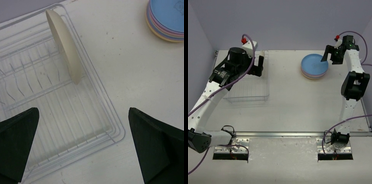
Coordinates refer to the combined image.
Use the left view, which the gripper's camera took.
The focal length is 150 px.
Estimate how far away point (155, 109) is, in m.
0.454
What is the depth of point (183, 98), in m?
0.458
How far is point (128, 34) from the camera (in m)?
0.505
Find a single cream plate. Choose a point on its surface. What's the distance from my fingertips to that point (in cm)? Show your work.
Where the fingertips would meet: at (82, 110), depth ≈ 14.9 cm
Single cream plate: at (64, 45), depth ≈ 29.8 cm
Forward = object depth − fingertip depth = 29.8 − 14.9 = 14.9 cm
Right of the fingertips ≈ -4.3 cm
Down from the fingertips ≈ -11.3 cm
Distance = √(forward² + right² + down²) = √(14.9² + (-4.3)² + (-11.3)²) = 19.2 cm
